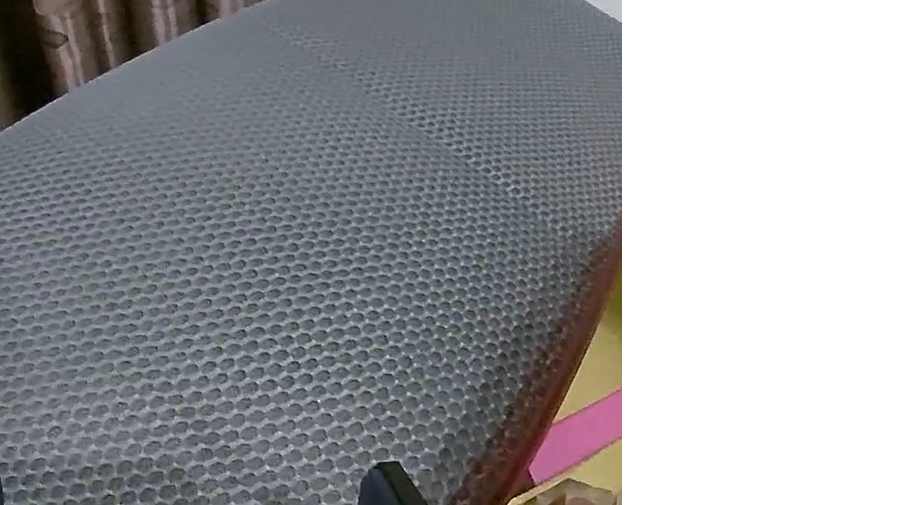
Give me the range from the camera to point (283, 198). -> about 247 millimeters
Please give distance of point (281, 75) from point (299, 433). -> about 195 millimeters
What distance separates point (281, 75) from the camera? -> about 305 millimeters
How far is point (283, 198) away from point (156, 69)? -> about 116 millimeters
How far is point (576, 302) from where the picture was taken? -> about 230 millimeters
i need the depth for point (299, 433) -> about 183 millimeters
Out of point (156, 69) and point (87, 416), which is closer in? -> point (87, 416)
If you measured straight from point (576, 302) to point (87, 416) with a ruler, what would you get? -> about 197 millimeters
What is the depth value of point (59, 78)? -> about 594 millimeters
